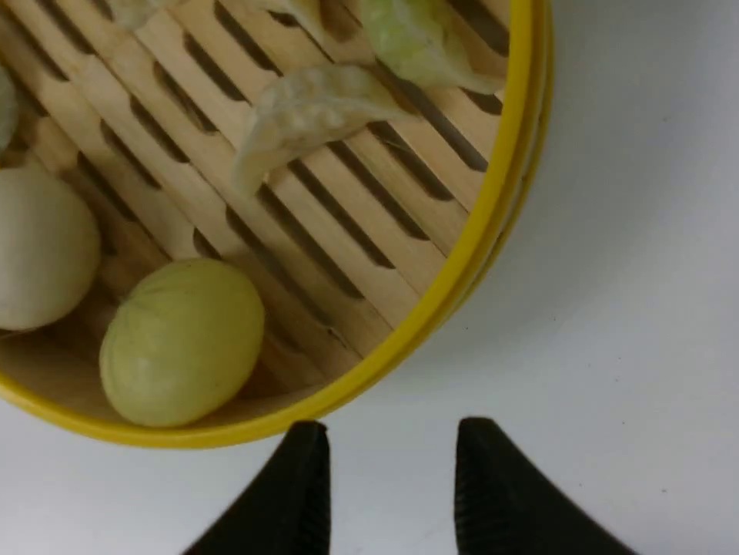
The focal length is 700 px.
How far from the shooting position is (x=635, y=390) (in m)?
0.230

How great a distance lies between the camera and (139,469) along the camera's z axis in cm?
30.0

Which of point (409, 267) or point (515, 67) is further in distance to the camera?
point (409, 267)

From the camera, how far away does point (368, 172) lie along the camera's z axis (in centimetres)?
21.6

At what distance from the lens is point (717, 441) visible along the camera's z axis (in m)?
0.225

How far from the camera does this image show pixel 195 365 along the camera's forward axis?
0.631ft

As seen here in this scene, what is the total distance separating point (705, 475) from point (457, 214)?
0.120 m

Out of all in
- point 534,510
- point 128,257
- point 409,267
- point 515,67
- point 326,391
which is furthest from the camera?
point 128,257

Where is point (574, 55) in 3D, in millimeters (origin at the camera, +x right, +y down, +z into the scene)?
(63, -68, 216)

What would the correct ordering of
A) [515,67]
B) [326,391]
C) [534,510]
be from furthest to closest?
[326,391], [515,67], [534,510]

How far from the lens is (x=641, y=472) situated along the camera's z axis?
0.234 meters

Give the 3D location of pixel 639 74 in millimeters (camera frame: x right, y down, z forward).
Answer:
(81, -61, 211)

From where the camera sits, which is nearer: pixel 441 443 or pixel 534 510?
pixel 534 510

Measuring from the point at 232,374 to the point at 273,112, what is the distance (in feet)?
0.245

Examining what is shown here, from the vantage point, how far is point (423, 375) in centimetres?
24.9

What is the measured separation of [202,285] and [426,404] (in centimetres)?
9.5

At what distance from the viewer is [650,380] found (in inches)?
8.97

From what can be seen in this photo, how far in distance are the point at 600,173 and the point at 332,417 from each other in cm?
12.9

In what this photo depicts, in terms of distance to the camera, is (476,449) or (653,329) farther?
(653,329)

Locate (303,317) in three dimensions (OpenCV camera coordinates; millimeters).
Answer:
(-21, 13, 225)

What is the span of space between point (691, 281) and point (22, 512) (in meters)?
0.303

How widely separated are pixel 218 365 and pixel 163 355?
15 mm

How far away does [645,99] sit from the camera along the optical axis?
0.695 feet
